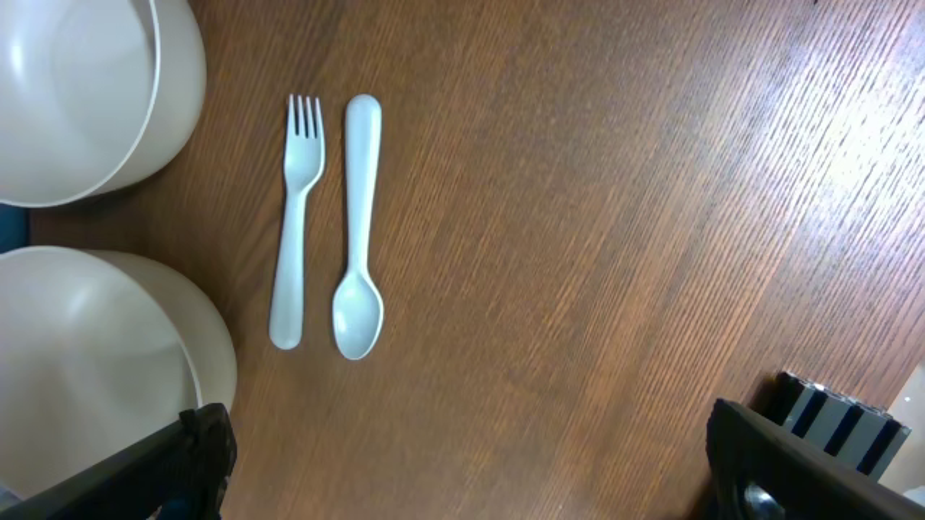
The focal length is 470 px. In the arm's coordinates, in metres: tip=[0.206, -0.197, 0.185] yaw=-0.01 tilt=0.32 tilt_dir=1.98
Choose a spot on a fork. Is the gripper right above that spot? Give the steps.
Fork: pixel (304, 163)
Spot straight below the gripper: (503, 270)
Offset right in the image ~ -0.122 m
Offset up in the image ~ 0.065 m
Image right, in the arm's axes = (cos(yaw), sin(yaw)) = (cos(-0.01), sin(-0.01)) = (1.000, -0.010)
Image up, in the arm's axes = (-sin(yaw), cos(yaw)) = (0.010, 1.000)
Move = offset right * image right + offset up * image up = -0.122 * (1.000, -0.010) + 0.065 * (0.010, 1.000) = (-0.121, 0.066) m
Goal = tip + move = (0.206, -0.197) + (-0.121, 0.066) = (0.085, -0.131) m
Length of the move = sqrt((-0.121)**2 + 0.066**2) = 0.138 m
Lined up (within 0.02 m)? 0.138 >= 0.02, so no
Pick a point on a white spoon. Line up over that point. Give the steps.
White spoon: pixel (357, 301)
Spot straight below the gripper: (503, 270)
Offset right in the image ~ -0.090 m
Offset up in the image ~ -0.020 m
Image right, in the arm's axes = (cos(yaw), sin(yaw)) = (cos(-0.01), sin(-0.01)) = (1.000, -0.010)
Image up, in the arm's axes = (-sin(yaw), cos(yaw)) = (0.010, 1.000)
Move = offset right * image right + offset up * image up = -0.090 * (1.000, -0.010) + (-0.020) * (0.010, 1.000) = (-0.090, -0.019) m
Goal = tip + move = (0.206, -0.197) + (-0.090, -0.019) = (0.116, -0.216) m
Length of the move = sqrt((-0.090)**2 + (-0.019)**2) = 0.092 m
Lined up to begin with (within 0.02 m)? 0.092 >= 0.02, so no
